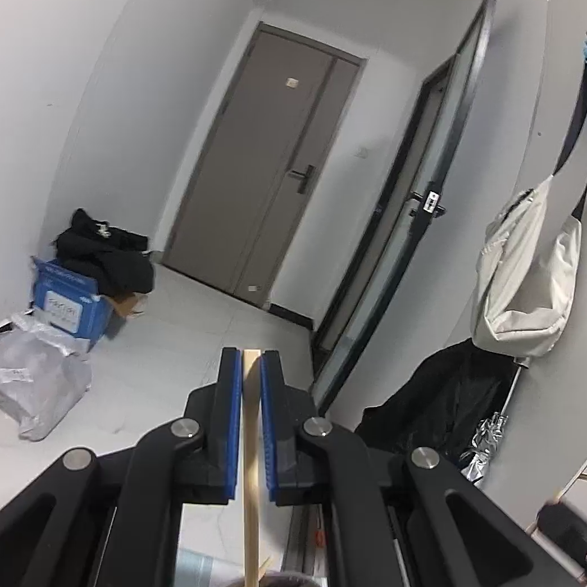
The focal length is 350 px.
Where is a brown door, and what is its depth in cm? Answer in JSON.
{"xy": [265, 174], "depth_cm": 231.5}
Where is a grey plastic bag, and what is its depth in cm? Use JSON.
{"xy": [23, 382], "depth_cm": 73.3}
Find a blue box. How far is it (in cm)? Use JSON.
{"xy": [68, 304], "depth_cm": 112.7}
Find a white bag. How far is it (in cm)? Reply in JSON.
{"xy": [523, 281], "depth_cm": 42.2}
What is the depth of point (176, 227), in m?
2.47
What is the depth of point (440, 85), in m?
1.55
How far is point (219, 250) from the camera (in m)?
2.47
